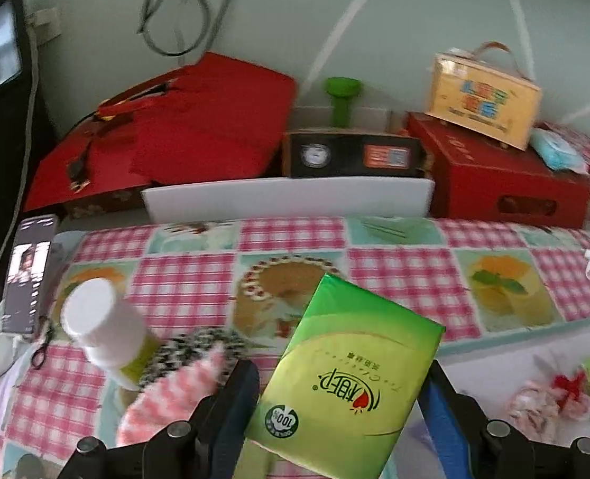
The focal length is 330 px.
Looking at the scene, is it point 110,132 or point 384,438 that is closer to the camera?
point 384,438

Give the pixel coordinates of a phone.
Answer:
(27, 271)

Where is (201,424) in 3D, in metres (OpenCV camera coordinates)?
(-0.027, 0.048, 0.074)

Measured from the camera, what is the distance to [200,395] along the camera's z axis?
210 mm

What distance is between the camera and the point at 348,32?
0.539 m

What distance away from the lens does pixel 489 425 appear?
6.3 cm

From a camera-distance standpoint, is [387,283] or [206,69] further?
[206,69]

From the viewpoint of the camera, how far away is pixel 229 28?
53.9 centimetres

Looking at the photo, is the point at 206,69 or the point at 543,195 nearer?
the point at 543,195

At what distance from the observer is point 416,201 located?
0.419m

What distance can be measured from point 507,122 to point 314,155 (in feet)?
1.201

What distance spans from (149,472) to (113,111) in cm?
51.5

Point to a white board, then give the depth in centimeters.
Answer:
(284, 198), 42.6 centimeters

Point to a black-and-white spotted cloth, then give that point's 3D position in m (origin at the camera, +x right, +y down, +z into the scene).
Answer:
(189, 345), at (-0.084, 0.079, 0.234)

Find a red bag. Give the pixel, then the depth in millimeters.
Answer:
[167,131], 387 millimeters

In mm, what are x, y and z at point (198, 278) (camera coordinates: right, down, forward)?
(-103, 39, 334)

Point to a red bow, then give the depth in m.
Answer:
(571, 387), 0.184 m

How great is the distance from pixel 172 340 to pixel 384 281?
0.688 feet

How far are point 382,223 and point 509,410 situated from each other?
255mm

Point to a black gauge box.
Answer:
(351, 155)

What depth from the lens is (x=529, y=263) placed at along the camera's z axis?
1.062 ft

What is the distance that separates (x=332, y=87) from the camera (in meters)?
0.568

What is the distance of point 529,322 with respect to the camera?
26.5 centimetres
